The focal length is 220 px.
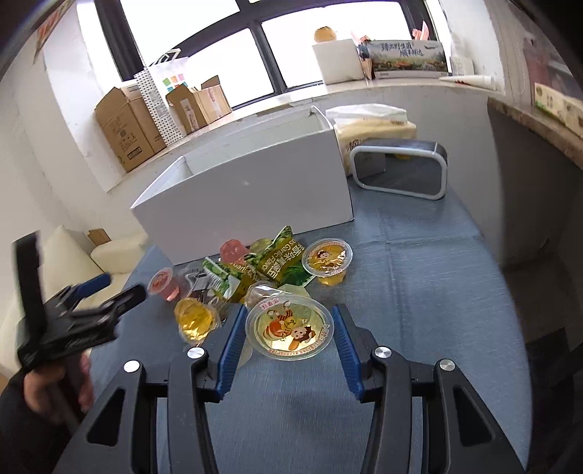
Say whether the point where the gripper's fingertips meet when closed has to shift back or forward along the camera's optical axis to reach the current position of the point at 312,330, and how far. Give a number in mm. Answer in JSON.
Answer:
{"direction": "back", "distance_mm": 21}

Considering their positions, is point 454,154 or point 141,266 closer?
point 141,266

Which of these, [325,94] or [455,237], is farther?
[325,94]

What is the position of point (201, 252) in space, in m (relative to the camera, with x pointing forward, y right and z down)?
(0.309, -0.124, 0.001)

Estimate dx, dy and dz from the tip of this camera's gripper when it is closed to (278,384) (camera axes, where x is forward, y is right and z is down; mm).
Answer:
(30, -8, 71)

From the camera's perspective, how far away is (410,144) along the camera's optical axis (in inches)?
9.31

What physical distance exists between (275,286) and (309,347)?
0.342ft

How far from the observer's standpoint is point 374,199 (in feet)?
0.946

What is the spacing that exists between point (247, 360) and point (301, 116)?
386 mm

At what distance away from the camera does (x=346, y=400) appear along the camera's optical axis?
5.30 inches

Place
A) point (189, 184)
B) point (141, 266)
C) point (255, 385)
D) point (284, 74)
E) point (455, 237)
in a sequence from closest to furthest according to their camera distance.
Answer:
point (255, 385)
point (455, 237)
point (189, 184)
point (141, 266)
point (284, 74)

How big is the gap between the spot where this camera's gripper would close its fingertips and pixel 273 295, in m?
0.025

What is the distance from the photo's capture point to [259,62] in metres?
0.760

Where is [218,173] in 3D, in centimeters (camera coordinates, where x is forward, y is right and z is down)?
(22.6, -7.5, -8.6)

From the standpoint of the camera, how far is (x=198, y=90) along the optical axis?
0.811 m

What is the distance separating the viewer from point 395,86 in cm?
35.6

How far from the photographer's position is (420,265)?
0.193 meters

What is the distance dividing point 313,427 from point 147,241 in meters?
0.915

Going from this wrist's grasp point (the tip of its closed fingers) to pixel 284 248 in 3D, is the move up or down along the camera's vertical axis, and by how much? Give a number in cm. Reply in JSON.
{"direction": "up", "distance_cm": 4.0}

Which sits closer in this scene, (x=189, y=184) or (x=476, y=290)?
(x=476, y=290)

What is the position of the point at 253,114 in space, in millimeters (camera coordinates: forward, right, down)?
(471, -82, -337)

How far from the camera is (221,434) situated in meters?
0.135

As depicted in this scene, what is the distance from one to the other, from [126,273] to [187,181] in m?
1.009

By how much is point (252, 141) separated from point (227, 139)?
4.9 centimetres

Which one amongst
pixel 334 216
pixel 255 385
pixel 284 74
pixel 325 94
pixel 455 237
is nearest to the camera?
pixel 255 385

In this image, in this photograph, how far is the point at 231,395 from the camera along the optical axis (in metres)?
0.161

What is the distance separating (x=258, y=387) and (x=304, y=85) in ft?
3.607
